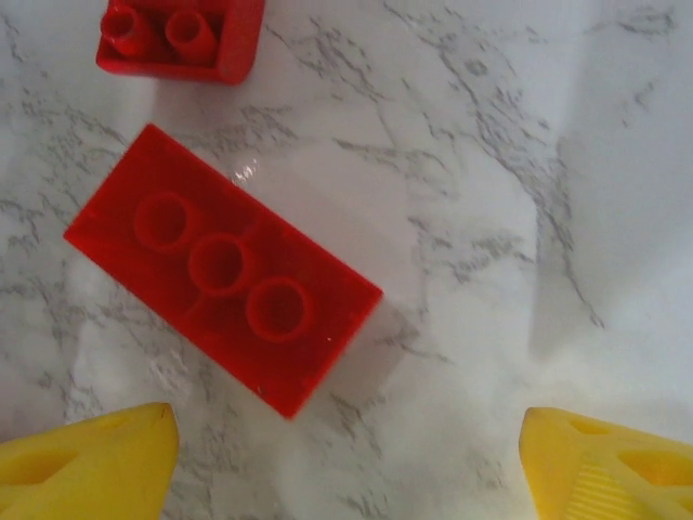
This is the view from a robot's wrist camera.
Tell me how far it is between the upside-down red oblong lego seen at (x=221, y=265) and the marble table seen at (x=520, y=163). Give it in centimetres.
7.7 cm

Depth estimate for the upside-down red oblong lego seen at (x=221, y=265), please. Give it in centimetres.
9.2 cm

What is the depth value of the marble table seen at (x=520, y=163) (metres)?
0.107 m

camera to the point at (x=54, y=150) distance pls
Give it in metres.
0.120 m

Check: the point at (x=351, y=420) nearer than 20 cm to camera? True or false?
true

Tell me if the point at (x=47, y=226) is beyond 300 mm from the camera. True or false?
false

